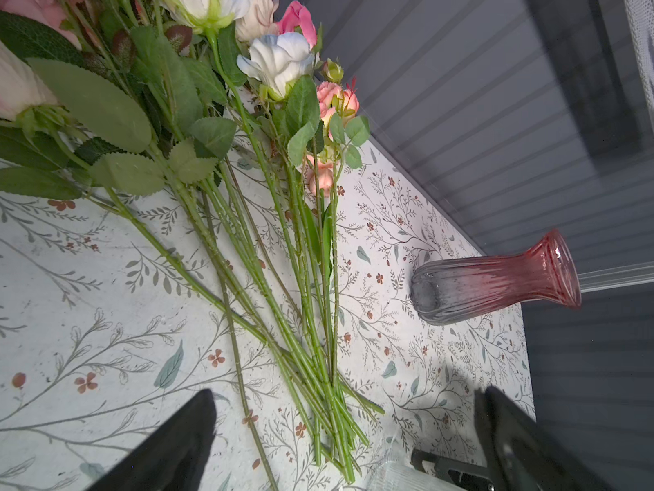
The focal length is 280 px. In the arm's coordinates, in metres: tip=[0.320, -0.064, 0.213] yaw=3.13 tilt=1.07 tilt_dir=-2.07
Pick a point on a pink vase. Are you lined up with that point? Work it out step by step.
Pink vase: pixel (459, 289)
Going straight down, the gripper lands at: (188, 391)
Error right in the picture: about 0.321 m
Error up in the picture: about 0.123 m
Picture right, in the arm's axes = (cos(yaw), sin(yaw)) = (cos(3.13), sin(3.13)) = (-1.000, 0.012)
Picture up, in the arm's axes = (-sin(yaw), cos(yaw)) = (-0.012, -1.000)
Move = error right * picture right + error up * picture up = 0.321 * (-1.000, 0.012) + 0.123 * (-0.012, -1.000) = (-0.322, -0.119) m
New position = tip + move = (0.320, -0.064) + (-0.322, -0.119) = (-0.002, -0.183) m
Length of the move = sqrt((-0.322)^2 + (-0.119)^2) = 0.343 m
Lined up (within 0.02 m)? 0.343 >= 0.02, so no
